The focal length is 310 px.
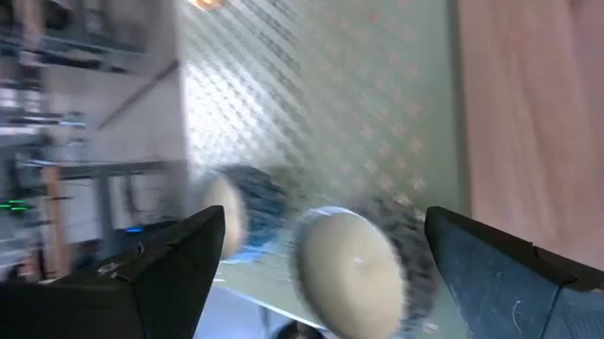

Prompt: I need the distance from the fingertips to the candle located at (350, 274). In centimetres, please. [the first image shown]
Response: 2.6 centimeters

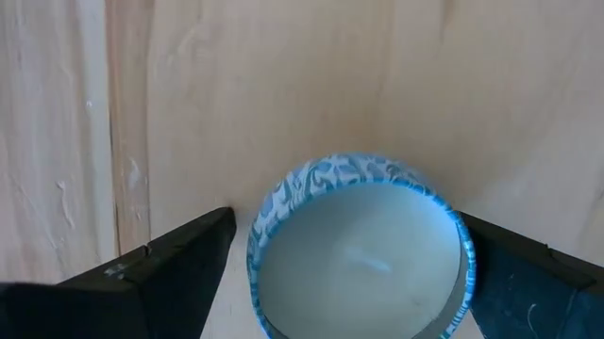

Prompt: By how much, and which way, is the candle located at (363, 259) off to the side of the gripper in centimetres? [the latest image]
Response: 0.7 centimeters to the right

